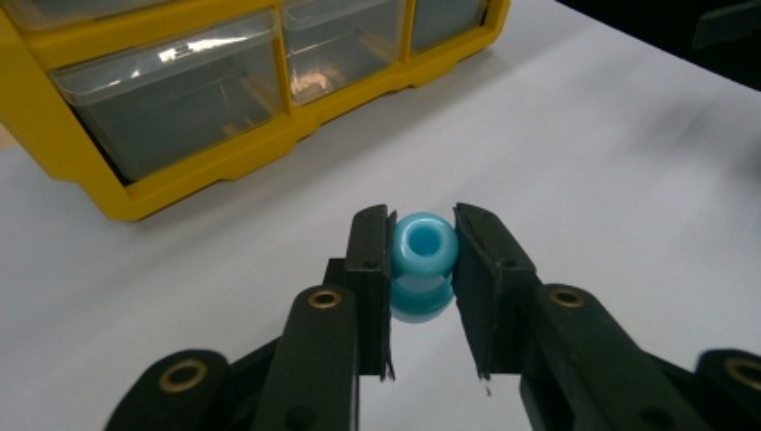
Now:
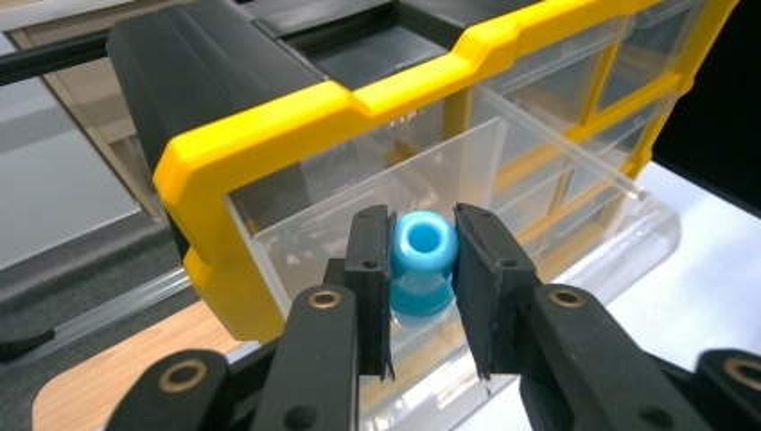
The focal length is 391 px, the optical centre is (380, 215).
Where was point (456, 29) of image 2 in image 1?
out of view
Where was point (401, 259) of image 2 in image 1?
moved
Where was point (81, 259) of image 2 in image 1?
out of view
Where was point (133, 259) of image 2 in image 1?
out of view
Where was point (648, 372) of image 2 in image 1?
on the gripper
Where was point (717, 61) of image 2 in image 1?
out of view
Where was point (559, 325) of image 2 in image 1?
on the gripper
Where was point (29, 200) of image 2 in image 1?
out of view
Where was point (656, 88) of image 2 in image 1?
out of view
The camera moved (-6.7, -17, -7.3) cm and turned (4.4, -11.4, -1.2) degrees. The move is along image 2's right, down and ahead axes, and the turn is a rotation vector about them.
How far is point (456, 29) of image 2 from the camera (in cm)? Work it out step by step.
Match in image 1: out of view, so can't triangulate
Estimated depth: about 17.2 cm
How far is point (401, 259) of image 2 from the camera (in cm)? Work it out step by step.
Match in image 1: it moved, so can't triangulate
Estimated depth: about 9.1 cm
